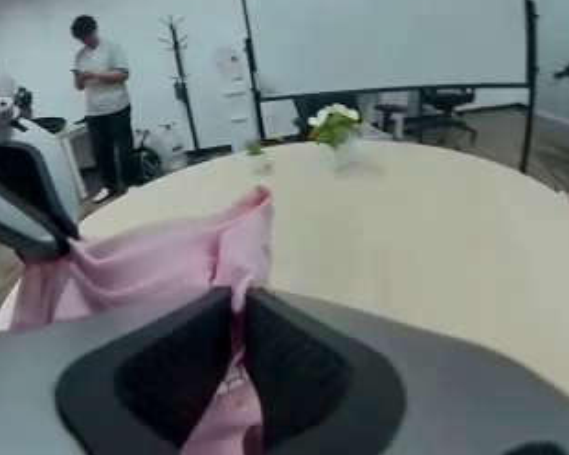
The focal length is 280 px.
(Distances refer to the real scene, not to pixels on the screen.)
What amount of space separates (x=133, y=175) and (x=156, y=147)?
0.566 meters

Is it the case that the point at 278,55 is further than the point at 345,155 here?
Yes

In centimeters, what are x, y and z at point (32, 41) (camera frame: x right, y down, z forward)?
(-336.3, -231.1, 219.4)

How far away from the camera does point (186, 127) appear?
2979 mm

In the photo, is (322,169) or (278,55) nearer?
(322,169)

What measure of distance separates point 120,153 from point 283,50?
1997 mm

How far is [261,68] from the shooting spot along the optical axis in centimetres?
117.8

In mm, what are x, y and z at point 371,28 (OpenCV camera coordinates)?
(380, -768, 913)

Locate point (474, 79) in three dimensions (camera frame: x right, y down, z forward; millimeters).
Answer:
(765, -522, 889)

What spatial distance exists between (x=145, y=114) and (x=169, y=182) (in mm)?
2816

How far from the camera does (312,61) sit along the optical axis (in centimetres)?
107.8

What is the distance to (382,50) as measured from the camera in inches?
37.46

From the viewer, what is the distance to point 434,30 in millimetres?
835

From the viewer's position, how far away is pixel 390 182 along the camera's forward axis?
55.0 centimetres

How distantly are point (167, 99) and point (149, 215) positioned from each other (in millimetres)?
2867

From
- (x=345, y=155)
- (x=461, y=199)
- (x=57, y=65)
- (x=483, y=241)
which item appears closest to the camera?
(x=483, y=241)

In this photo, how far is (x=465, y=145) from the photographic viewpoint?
2.438m

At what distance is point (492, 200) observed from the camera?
435 mm

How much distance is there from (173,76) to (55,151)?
317.1 cm

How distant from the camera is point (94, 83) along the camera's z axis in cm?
180.0

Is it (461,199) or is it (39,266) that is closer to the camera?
(39,266)

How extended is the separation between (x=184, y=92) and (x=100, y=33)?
4.481ft

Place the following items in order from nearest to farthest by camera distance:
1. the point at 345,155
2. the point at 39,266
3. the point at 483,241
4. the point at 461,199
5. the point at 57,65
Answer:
the point at 39,266 → the point at 483,241 → the point at 461,199 → the point at 345,155 → the point at 57,65
